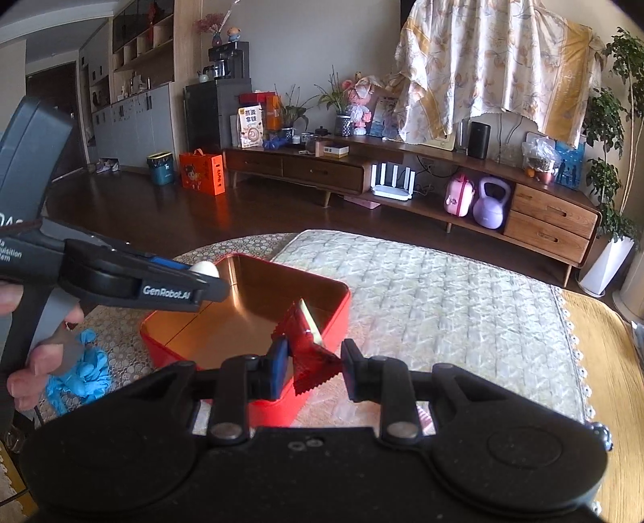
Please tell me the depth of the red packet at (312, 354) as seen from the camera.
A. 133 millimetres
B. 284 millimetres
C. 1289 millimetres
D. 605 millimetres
A. 133 millimetres

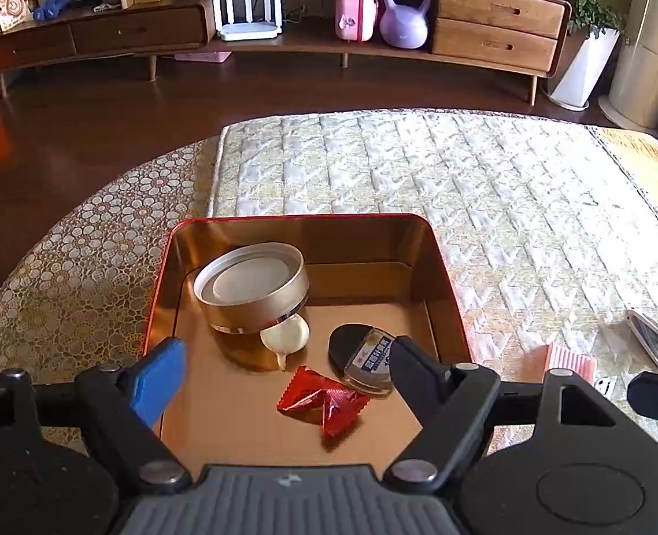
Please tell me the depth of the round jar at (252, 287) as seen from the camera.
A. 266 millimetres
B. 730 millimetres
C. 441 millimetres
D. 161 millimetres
A. 266 millimetres

